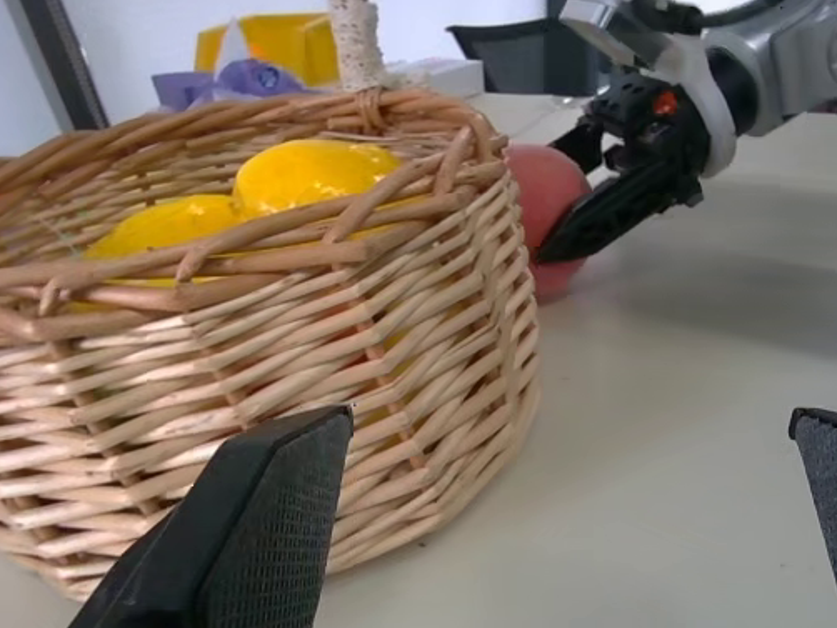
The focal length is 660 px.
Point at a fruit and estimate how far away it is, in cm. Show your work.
Pixel: (297, 172)
Opposite edges: (235, 188), (390, 151)
Span in pixels = sqrt((390 - 235)^2 + (188 - 151)^2) = 159 px
Physical span ≈ 5.8 cm
Depth = focal length * physical span / span in pixels = 660 * 5.8 / 159 = 24.1 cm
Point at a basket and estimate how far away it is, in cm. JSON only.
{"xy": [115, 380], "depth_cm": 14.5}
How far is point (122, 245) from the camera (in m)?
0.243
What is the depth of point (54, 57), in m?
0.797
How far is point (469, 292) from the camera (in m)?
0.183
